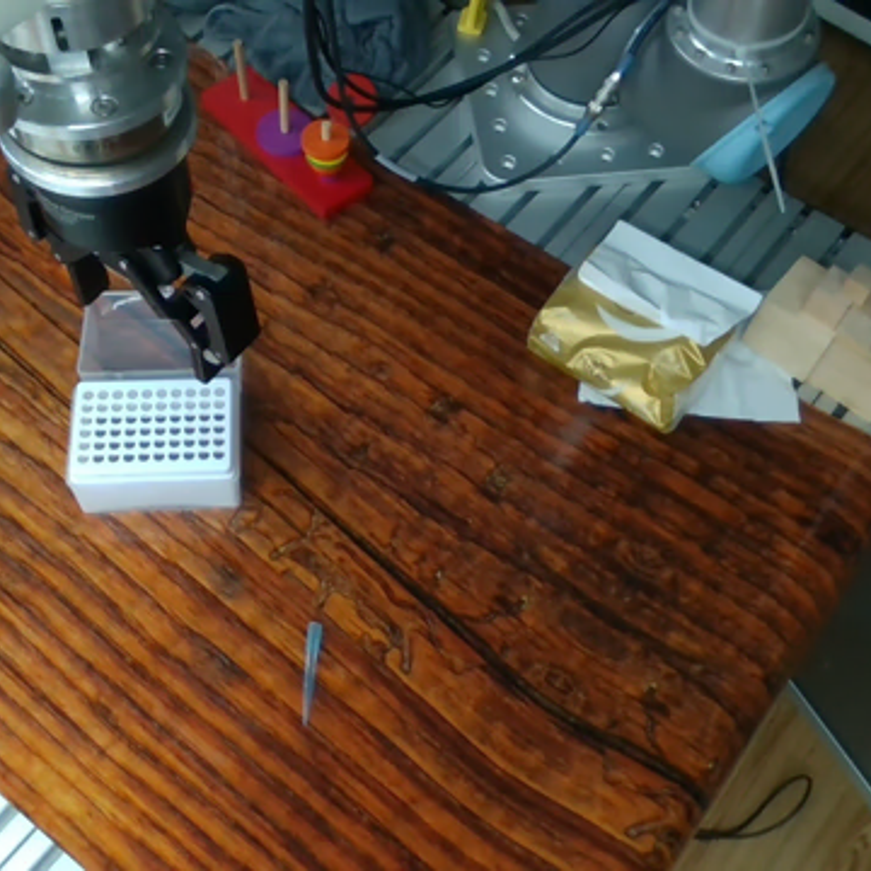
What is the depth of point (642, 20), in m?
0.892
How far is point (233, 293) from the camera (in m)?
0.556
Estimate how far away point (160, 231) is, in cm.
53.2
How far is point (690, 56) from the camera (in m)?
0.837
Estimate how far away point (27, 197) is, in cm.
59.1
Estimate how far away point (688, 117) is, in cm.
88.0
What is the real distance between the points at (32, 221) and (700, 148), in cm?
54.2
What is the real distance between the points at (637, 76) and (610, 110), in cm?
9.2
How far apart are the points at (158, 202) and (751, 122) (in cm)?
52.9
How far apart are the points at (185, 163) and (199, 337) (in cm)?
9.7
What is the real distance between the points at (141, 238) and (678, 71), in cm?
51.3
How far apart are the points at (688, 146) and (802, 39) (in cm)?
11.9
